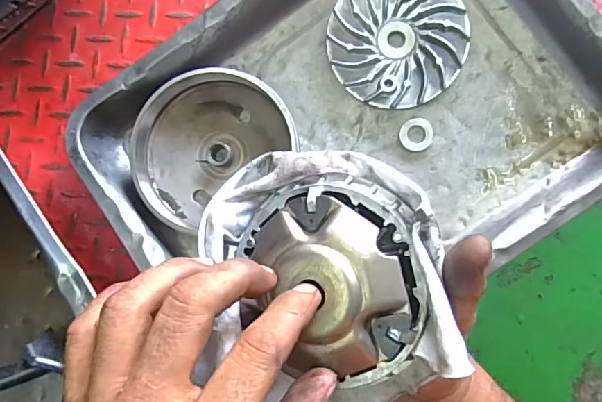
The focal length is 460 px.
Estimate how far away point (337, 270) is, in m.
0.21
